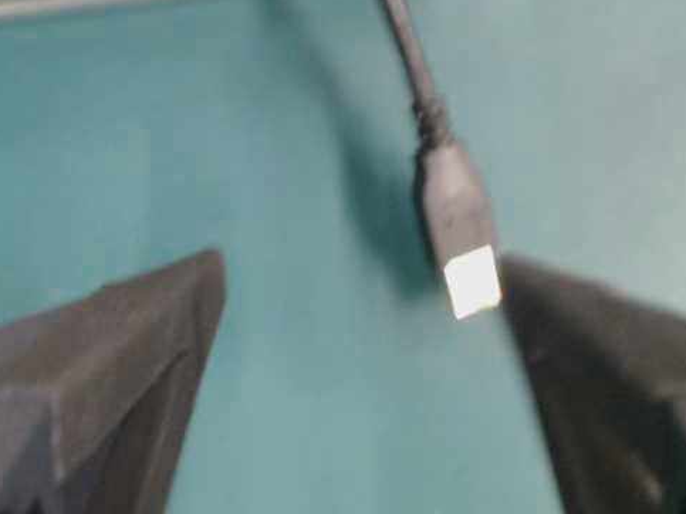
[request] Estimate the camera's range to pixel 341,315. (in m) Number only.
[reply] 0.231
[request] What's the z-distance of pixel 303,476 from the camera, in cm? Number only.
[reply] 23.0
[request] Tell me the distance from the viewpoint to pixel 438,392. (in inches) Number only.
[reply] 9.3
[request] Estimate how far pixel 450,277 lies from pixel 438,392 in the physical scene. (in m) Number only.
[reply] 0.036
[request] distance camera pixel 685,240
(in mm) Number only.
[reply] 246
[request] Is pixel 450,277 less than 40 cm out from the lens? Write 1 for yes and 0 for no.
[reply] 1
